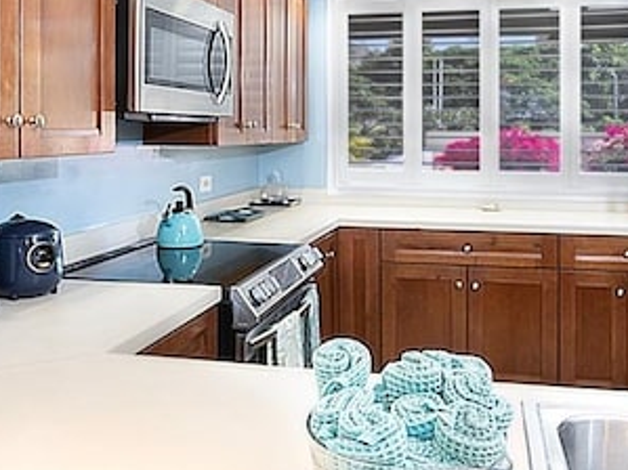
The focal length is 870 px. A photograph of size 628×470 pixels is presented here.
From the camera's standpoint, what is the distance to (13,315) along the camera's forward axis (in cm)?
204

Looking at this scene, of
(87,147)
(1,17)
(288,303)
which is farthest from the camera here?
(288,303)

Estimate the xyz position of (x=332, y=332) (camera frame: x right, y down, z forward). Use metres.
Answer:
(0.09, 0.47, 4.12)

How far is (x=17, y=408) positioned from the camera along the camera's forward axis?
52.8 inches

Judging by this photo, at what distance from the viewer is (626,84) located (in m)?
4.51

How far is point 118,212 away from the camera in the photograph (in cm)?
328

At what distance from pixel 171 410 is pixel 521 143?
3.69 metres

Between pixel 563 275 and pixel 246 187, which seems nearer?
pixel 563 275

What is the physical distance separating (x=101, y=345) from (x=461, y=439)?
117 cm

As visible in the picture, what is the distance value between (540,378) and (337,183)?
5.40ft

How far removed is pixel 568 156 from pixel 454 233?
3.16ft

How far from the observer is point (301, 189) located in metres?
4.99

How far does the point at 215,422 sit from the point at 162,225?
5.98 ft

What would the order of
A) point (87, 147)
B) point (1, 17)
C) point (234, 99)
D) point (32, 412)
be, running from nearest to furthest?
point (32, 412) < point (1, 17) < point (87, 147) < point (234, 99)

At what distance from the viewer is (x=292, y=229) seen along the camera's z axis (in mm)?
3731

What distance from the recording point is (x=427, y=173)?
484 cm

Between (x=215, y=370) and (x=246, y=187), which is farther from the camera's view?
(x=246, y=187)

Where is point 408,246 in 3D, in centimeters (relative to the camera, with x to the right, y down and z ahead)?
(45, 6, 414)

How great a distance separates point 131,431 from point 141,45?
1.55m

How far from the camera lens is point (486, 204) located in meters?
4.71

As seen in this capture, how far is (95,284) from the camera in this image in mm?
2458

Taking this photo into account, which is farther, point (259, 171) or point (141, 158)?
point (259, 171)

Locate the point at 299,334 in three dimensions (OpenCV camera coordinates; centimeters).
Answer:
(-5, 35, 299)
